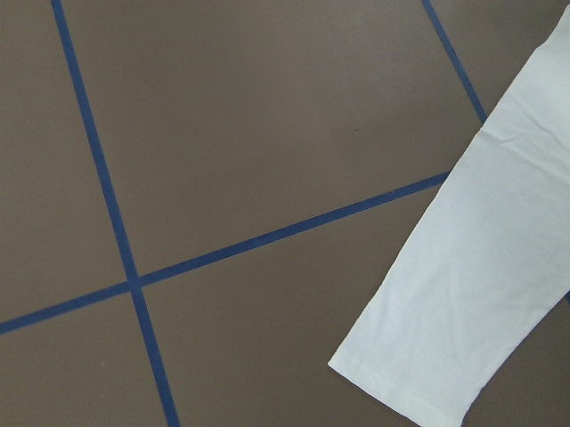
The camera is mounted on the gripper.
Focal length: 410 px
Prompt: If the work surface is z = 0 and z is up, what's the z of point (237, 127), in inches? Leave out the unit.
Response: 0.0

